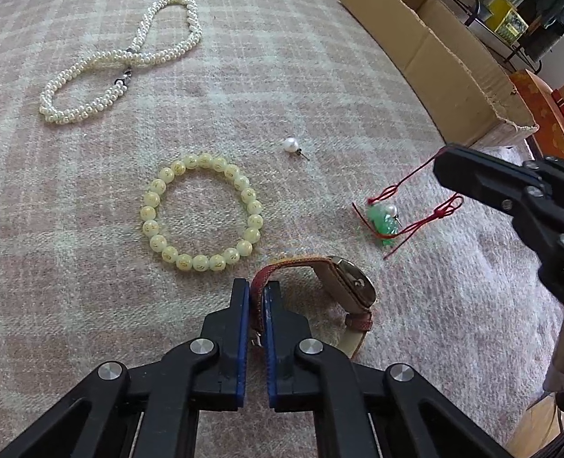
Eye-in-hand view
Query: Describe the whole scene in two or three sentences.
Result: Several pieces of jewellery are spread out on a greyish-beige woven cloth, including a beaded bracelet, a strand of small white beads, a single pearl piece and a green ornament with red cord. A black gripper reaches in from the bottom towards a watch with a brown strap, and another black mechanical part comes in from the right. Part of a cardboard box sits at the upper right.
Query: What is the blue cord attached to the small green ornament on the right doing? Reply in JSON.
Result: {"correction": "The cord is red, not blue", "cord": "It extends from the green ornament in loops and loose ends on the cloth"}
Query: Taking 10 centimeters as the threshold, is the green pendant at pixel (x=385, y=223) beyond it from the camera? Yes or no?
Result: Yes.
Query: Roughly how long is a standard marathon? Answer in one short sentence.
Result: A standard marathon is about 42.2 kilometres long.
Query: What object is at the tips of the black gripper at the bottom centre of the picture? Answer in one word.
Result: Watch
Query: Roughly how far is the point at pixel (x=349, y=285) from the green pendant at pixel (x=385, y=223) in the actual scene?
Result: 6 centimeters.
